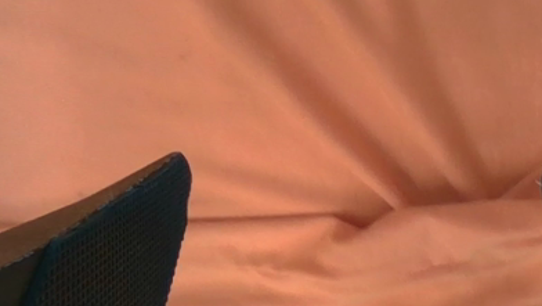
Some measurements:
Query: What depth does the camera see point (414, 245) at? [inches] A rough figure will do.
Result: 10
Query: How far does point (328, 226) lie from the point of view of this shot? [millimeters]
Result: 279
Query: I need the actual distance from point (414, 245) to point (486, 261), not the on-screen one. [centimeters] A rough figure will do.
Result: 4
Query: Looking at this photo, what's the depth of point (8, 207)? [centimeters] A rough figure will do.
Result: 36
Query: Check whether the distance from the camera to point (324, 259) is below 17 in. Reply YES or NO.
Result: YES.
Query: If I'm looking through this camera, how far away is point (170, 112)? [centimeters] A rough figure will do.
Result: 29
